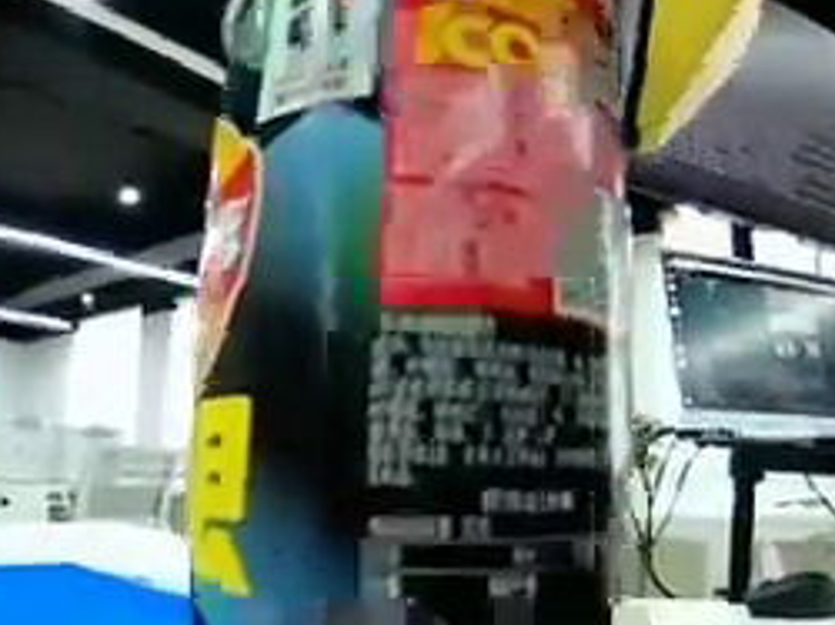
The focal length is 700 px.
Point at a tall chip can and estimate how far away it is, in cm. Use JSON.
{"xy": [405, 466], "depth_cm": 7.9}
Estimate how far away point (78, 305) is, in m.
5.91
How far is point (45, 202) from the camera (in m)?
4.52
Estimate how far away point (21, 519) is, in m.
2.27
